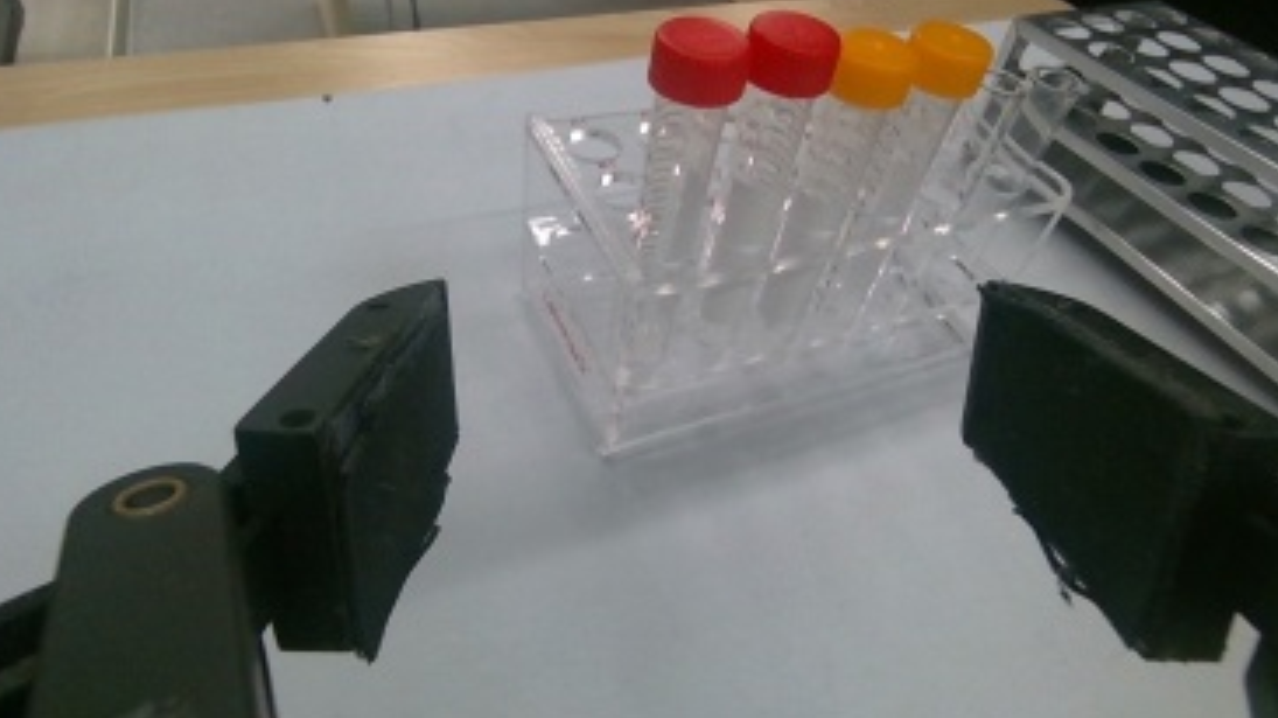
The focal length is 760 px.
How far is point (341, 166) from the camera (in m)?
0.324
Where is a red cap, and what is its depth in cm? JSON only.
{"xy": [698, 61], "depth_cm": 15.3}
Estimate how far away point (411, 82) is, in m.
0.420
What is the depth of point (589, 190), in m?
0.210
